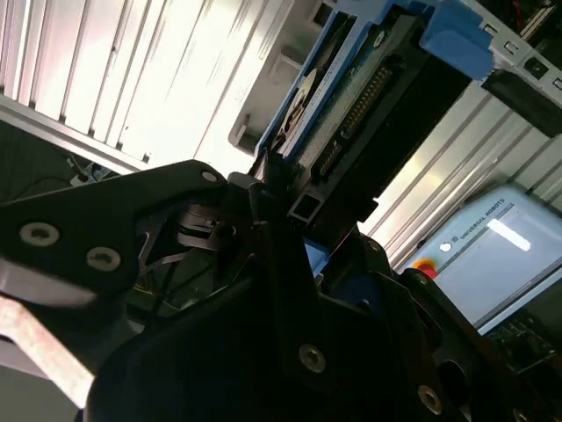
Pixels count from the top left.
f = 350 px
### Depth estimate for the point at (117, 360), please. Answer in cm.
5.6

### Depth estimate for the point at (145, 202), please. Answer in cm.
8.6

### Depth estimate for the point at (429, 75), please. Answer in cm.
9.0

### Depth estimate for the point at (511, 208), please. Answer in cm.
49.7

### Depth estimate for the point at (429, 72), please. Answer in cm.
9.0

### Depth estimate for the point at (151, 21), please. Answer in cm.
41.1

